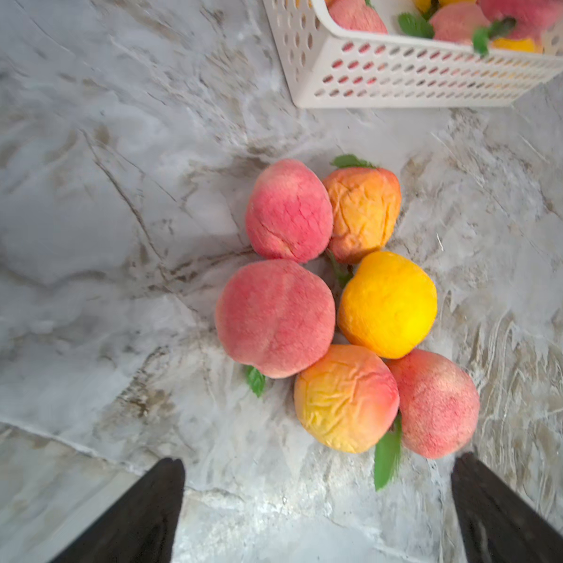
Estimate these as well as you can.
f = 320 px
hand move to the thin green leaf at [415, 26]: right 10 centimetres, up 17 centimetres, forward 34 centimetres
hand move to the basket at [346, 69]: right 2 centimetres, up 12 centimetres, forward 22 centimetres
hand move to the speckled pink peach at [290, 209]: left 2 centimetres, up 4 centimetres, forward 13 centimetres
fingers to the round pink-blushed peach at [274, 315] forward along the gripper's axis: 9 centimetres
the round pink-blushed peach at [274, 315] left or right of hand: left
